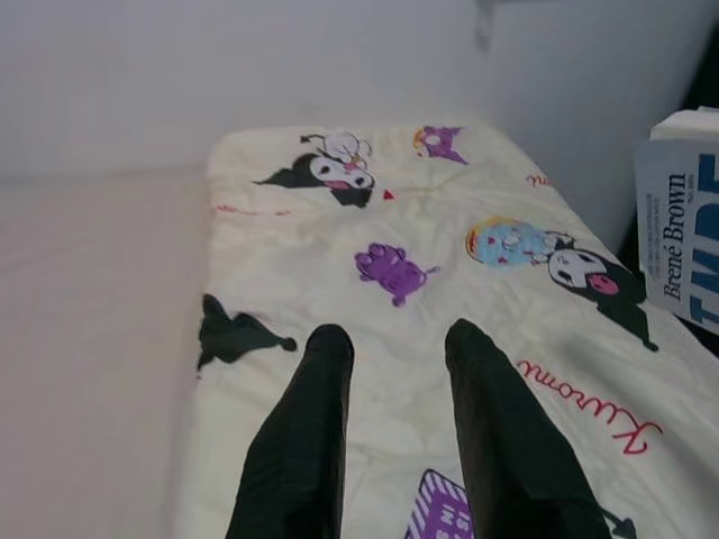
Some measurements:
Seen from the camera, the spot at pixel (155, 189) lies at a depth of 88.8 centimetres.
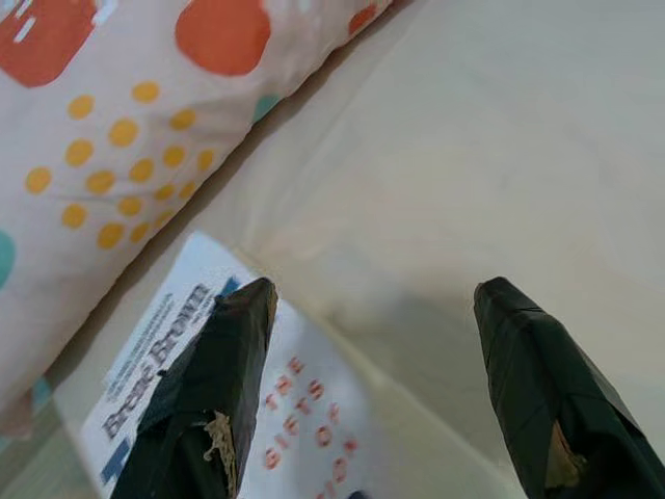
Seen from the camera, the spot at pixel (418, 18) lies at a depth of 31.1 centimetres.
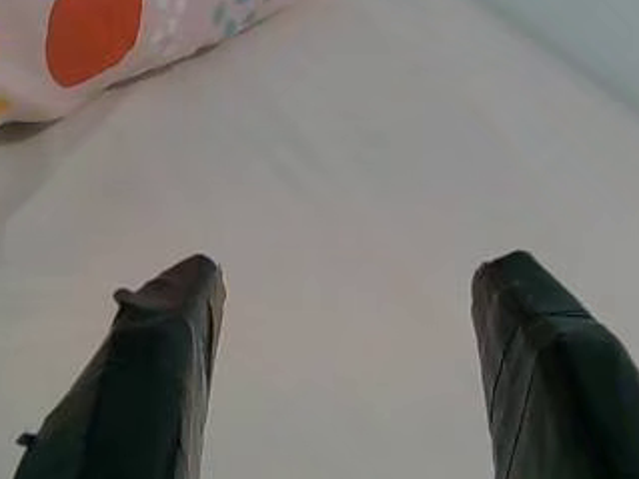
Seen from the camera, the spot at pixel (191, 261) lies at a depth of 11.1 centimetres.
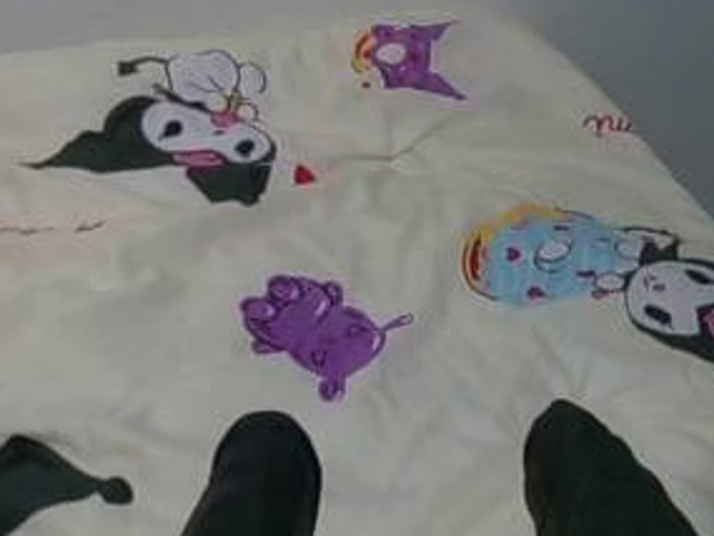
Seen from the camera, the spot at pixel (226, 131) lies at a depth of 92.1 centimetres.
